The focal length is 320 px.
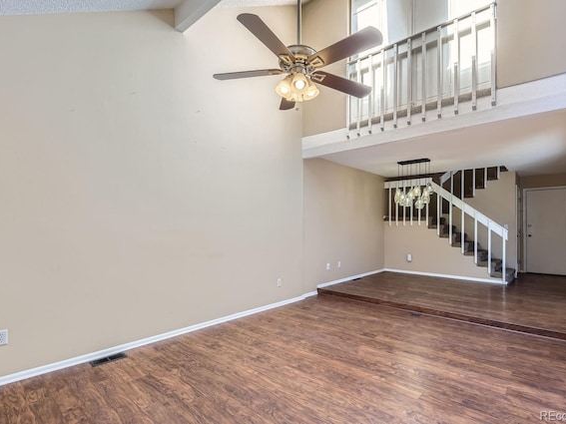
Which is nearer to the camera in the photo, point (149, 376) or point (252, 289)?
point (149, 376)

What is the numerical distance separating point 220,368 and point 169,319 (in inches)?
43.5

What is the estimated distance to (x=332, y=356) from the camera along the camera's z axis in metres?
3.15

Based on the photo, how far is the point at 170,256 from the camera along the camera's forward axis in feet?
12.3

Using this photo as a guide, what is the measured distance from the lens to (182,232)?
12.6ft

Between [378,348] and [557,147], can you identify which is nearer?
[378,348]

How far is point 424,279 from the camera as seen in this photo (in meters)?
6.54

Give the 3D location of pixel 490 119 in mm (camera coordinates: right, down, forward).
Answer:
(2266, -1013, 3517)

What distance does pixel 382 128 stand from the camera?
436 cm

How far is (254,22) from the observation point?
7.32 feet

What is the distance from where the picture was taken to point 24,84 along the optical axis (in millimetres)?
2827

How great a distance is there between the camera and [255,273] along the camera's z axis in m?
4.70

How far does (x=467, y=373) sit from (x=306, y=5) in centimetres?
572

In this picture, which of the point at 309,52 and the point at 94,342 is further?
the point at 94,342

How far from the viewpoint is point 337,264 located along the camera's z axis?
6.26m

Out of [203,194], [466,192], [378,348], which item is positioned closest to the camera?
[378,348]

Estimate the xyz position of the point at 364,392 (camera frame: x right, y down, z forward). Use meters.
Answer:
(0.63, 1.39, 2.49)

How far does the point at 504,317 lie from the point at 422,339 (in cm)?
130

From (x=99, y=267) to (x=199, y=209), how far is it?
1273 millimetres

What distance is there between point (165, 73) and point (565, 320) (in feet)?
18.3

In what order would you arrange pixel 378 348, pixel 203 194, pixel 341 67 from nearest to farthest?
pixel 378 348
pixel 203 194
pixel 341 67

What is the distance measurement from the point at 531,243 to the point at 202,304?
25.1 ft

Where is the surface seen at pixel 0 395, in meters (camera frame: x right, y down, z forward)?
(-2.21, 1.44, 2.54)
